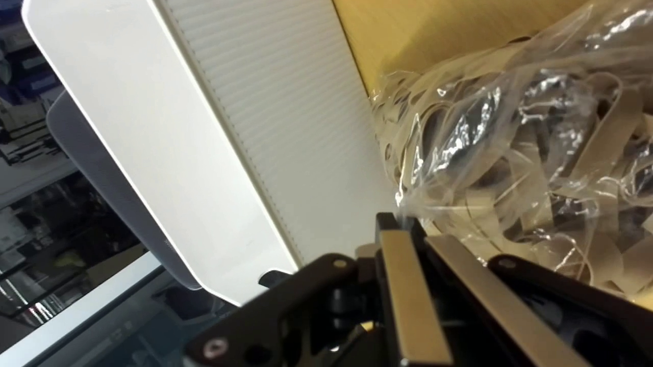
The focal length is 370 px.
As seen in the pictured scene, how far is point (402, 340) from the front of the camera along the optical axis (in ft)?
0.25

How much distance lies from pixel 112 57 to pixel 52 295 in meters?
4.82

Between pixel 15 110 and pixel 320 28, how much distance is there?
4.90 m

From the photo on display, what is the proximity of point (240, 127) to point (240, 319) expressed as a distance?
195 millimetres

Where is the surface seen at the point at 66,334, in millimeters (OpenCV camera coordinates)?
(-1962, 1117, 2817)

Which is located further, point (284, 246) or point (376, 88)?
point (376, 88)

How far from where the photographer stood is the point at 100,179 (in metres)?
0.75

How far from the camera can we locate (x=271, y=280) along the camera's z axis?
0.43 m

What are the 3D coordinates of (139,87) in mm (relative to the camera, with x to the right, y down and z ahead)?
(-247, -129, 491)

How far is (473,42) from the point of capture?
0.27 metres

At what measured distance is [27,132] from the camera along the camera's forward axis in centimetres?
405.0

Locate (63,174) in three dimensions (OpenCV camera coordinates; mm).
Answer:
(-3157, -133, 4472)

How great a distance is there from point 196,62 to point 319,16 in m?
0.13

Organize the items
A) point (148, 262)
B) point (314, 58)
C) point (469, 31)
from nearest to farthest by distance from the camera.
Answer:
point (469, 31)
point (314, 58)
point (148, 262)

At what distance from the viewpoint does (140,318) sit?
3.26 meters

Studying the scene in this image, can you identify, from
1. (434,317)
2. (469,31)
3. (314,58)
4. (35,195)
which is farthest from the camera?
(35,195)

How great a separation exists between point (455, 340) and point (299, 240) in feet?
0.74

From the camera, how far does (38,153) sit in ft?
13.81

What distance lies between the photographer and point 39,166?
14.106 feet

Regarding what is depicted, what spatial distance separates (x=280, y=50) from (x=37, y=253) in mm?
5376

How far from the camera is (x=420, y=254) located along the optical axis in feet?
0.44

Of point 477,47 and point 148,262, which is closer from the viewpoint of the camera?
point 477,47

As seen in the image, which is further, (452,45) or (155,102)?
(155,102)
